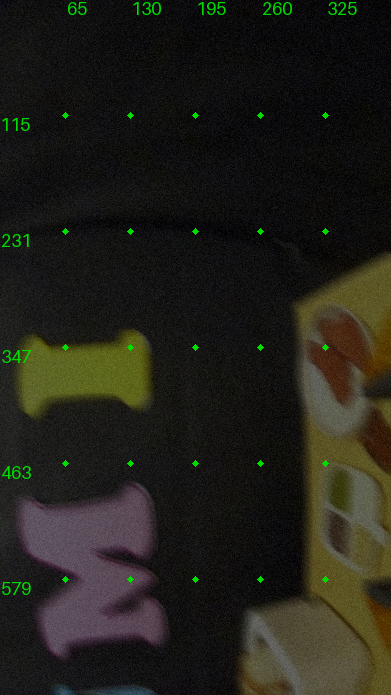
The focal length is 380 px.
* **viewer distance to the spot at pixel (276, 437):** 30.3 inches
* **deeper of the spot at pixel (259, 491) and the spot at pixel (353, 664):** The spot at pixel (259, 491)
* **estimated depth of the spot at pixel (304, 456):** 30.4 inches
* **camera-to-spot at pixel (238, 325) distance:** 32.8 inches
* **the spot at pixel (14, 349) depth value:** 28.4 inches
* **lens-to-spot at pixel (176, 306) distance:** 32.1 inches
